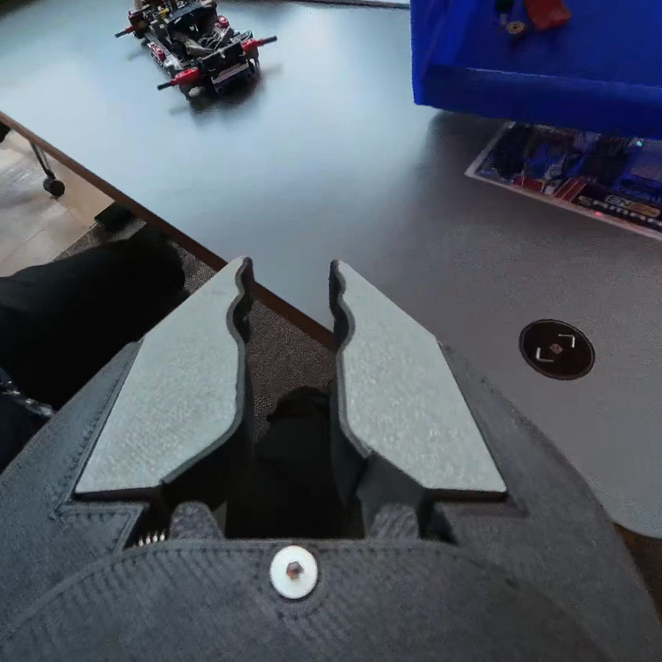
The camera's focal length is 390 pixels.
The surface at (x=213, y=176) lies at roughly 31.5 cm from the camera.
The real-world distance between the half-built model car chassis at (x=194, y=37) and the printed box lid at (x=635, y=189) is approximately 40.8 cm.
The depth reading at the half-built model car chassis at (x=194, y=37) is 36.8 cm.
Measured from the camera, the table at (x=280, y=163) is 31.3 cm away.
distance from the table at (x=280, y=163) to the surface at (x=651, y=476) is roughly 29.8 cm
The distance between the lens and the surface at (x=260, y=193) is 30.0 cm.
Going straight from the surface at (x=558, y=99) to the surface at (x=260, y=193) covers 20.4 cm.
